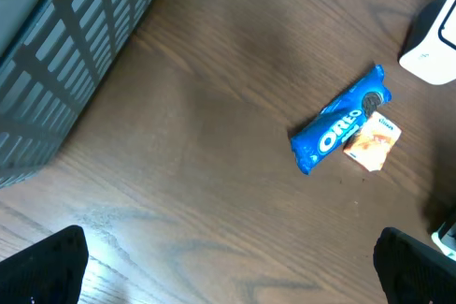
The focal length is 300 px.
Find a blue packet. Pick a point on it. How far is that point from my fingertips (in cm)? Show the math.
Where the fingertips would meet: pixel (225, 243), depth ~ 9.5 cm
Blue packet: pixel (342, 117), depth ~ 41.2 cm
Ahead = object depth - fingertip depth = 41.2 - 9.5 = 31.7 cm
Right of the fingertips ~ 15.5 cm
Down from the fingertips ~ -6.0 cm
Distance = sqrt(ahead**2 + right**2 + down**2) = sqrt(31.7**2 + 15.5**2 + (-6.0)**2) = 35.8 cm
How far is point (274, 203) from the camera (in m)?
0.41
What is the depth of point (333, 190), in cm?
43.5
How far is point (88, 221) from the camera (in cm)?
35.6
